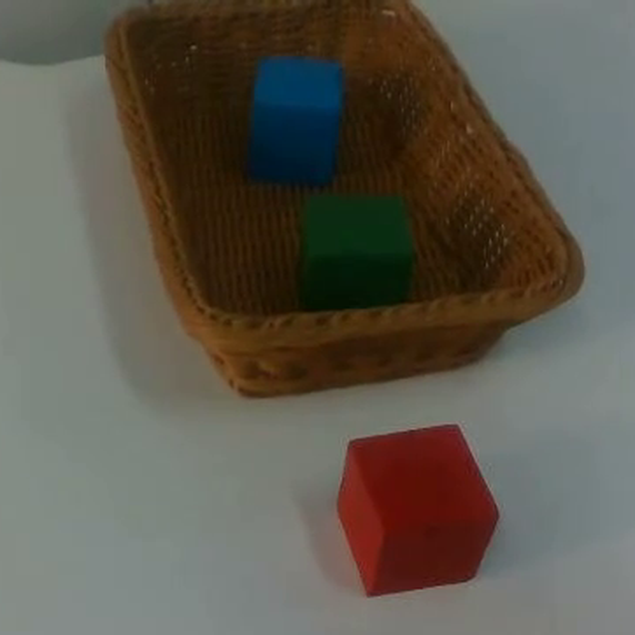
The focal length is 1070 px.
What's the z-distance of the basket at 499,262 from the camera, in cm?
55.1cm.

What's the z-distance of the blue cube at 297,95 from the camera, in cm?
59.7cm.

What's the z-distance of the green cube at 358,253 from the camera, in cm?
51.0cm.

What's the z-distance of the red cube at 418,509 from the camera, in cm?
43.2cm.

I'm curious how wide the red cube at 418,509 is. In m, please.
0.065m.

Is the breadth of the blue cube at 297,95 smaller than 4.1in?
Yes.

